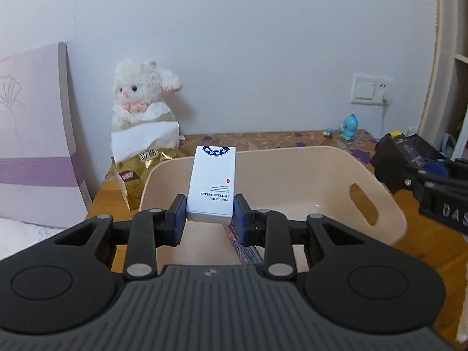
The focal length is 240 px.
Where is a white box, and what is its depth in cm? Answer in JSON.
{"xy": [212, 180], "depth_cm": 15.5}
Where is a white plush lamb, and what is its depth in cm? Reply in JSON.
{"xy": [141, 86], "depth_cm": 47.2}
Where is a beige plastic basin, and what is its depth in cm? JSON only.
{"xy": [297, 182], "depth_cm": 37.0}
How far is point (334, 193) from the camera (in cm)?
35.4
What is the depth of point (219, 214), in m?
0.137
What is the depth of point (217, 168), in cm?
16.2
